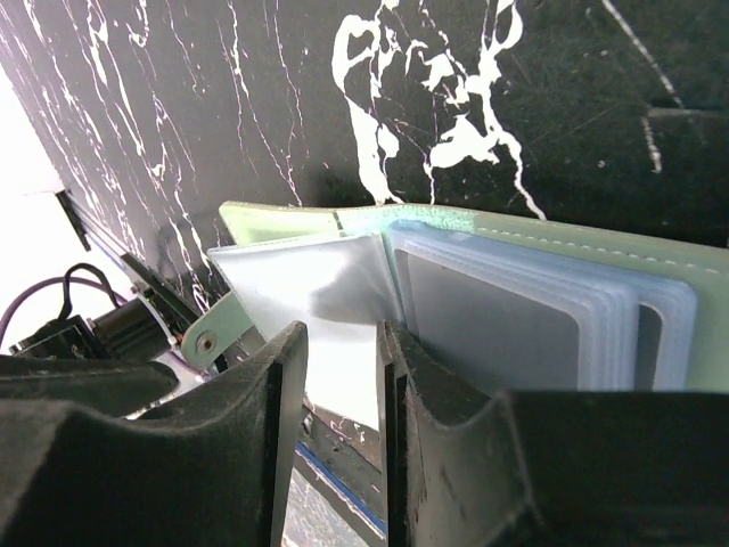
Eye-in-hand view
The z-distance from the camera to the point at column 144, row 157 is 277 millimetres.
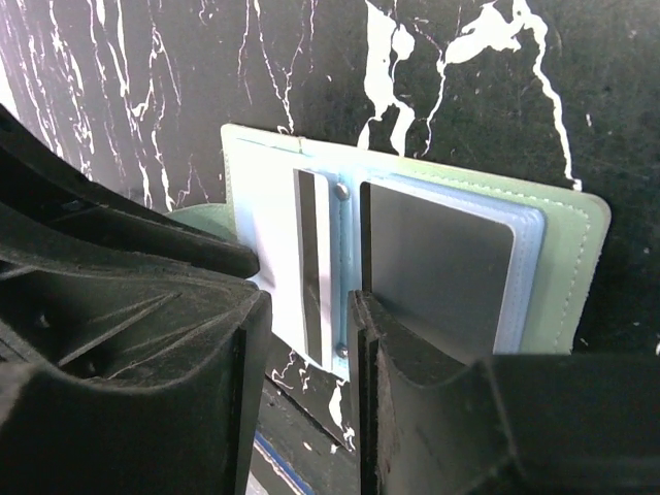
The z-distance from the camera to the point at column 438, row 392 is 44 millimetres.
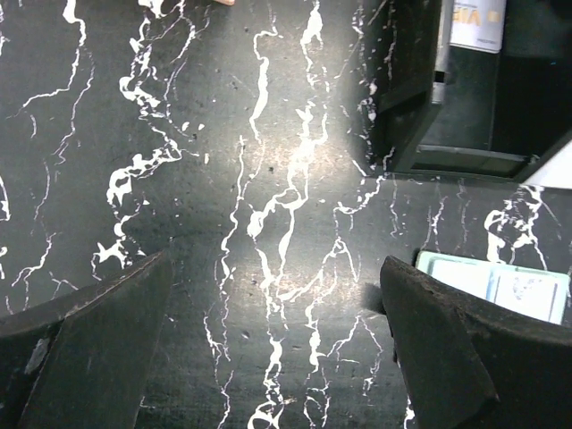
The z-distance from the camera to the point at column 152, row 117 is 260 millimetres.
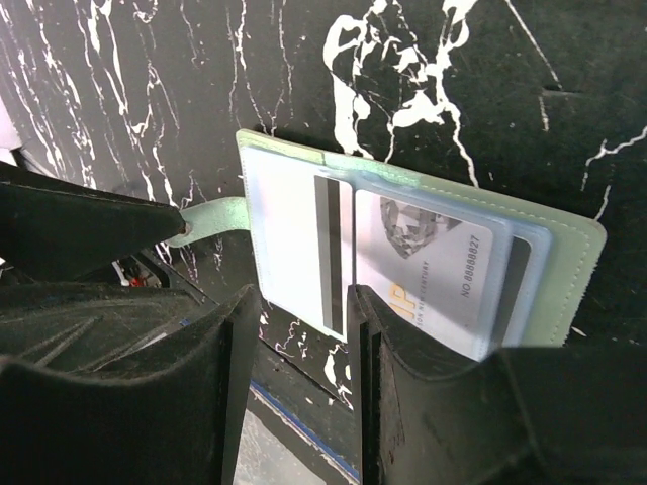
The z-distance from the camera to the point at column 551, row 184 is 115 millimetres.
